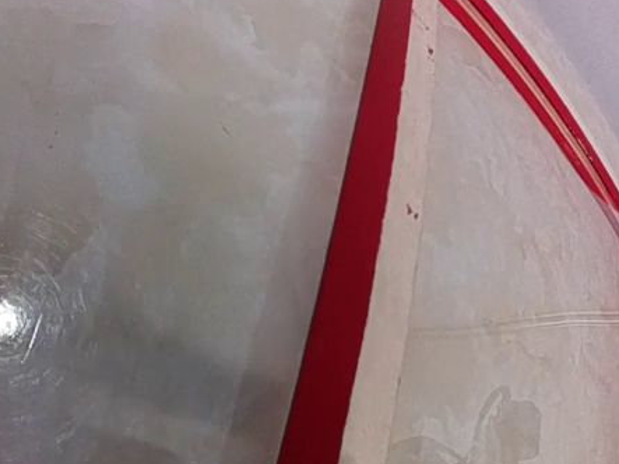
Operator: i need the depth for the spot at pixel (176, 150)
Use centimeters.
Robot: 11.4 cm
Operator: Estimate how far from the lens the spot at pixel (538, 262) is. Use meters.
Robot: 0.234 m
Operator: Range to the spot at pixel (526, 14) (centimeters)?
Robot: 37.7 cm
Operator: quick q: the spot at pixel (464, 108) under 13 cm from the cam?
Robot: no
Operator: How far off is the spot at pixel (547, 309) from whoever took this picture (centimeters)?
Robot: 22.9 cm
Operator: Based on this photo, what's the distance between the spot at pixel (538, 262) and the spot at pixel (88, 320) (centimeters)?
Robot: 21.6 cm
